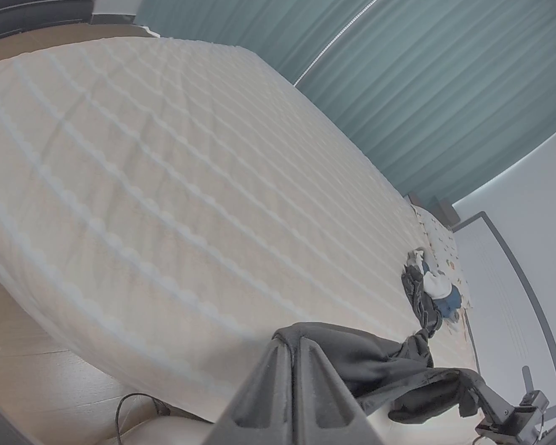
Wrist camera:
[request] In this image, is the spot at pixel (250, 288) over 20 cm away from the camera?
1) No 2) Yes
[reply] 2) Yes
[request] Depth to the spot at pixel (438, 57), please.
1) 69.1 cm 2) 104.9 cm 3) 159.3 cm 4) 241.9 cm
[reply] 2) 104.9 cm
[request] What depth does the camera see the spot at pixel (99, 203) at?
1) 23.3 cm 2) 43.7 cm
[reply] 1) 23.3 cm
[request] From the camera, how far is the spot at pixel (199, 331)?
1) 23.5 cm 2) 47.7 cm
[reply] 1) 23.5 cm
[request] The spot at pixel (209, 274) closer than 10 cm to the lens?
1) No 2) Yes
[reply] 1) No
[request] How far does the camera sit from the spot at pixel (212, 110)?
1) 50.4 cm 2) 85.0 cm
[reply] 1) 50.4 cm
